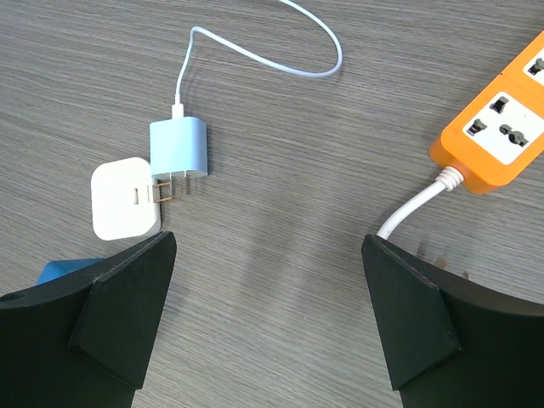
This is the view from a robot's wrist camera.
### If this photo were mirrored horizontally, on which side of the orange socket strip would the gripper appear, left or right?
right

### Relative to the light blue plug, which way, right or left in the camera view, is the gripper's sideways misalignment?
right

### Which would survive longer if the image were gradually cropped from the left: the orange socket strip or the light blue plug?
the orange socket strip

